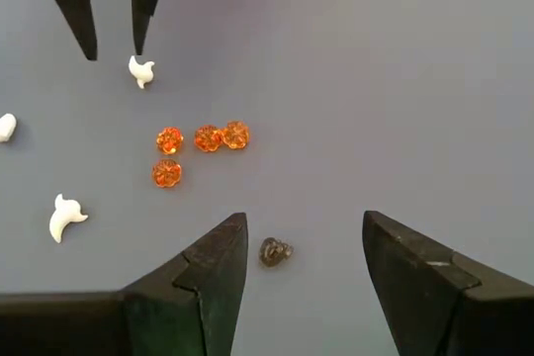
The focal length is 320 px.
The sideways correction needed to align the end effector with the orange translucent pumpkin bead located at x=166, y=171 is 95 mm to the left.
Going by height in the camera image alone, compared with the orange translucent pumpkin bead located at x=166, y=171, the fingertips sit lower.
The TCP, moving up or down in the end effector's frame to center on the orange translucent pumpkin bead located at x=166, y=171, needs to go 28 mm down.
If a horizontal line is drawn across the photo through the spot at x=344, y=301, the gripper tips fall above it.
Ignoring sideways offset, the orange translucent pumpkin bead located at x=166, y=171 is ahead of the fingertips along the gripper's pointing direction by 145 mm.
